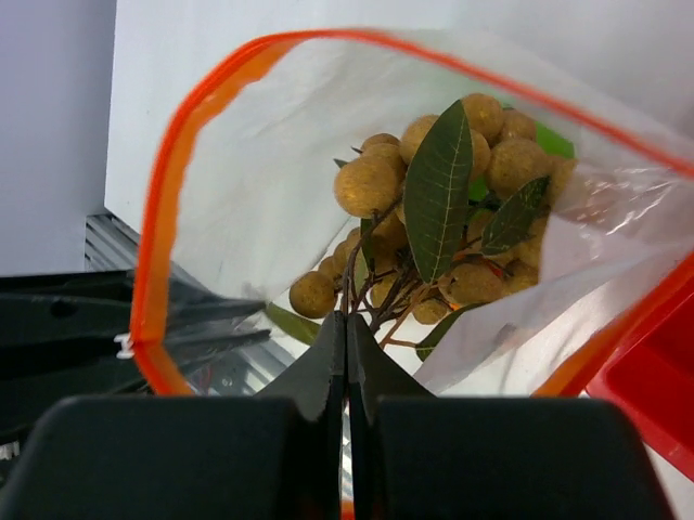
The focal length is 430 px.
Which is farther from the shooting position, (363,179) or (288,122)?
(288,122)

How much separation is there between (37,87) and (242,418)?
714 mm

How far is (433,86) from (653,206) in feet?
0.560

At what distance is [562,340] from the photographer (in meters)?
0.297

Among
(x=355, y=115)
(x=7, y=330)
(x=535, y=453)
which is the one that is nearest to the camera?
(x=535, y=453)

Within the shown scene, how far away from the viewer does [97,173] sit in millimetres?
682

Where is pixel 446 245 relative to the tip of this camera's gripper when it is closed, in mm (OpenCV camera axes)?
(37, -27, 10)

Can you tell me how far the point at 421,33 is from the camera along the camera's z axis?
320mm

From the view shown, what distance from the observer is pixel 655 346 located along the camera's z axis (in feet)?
0.860

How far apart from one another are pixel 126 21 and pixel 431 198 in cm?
57.5

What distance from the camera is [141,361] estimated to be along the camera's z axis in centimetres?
16.7

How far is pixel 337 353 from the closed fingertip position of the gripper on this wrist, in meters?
0.049

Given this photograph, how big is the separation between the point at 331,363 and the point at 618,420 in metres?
0.067

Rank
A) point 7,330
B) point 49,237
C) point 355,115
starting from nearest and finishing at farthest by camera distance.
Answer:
1. point 7,330
2. point 355,115
3. point 49,237

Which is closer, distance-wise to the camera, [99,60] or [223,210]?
[223,210]

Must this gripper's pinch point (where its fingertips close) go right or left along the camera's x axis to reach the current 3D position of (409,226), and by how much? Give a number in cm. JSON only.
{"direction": "right", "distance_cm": 2.3}

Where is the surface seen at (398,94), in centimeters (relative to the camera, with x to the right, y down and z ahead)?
(3.7, -13.4, 33.4)

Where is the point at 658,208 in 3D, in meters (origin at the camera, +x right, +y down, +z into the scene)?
(0.181, -0.033, 0.247)

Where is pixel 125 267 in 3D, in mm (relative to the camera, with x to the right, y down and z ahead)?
(-350, 4, 653)

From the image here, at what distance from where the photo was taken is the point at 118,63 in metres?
0.567

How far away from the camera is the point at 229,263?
14.57 inches

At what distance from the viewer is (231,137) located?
372mm

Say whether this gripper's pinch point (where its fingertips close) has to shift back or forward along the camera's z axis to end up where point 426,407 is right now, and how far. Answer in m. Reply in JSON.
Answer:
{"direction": "back", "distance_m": 0.111}

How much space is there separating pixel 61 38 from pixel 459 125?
24.80 inches

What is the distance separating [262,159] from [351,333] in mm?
289

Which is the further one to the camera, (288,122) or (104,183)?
(104,183)

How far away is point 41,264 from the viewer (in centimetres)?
68.5
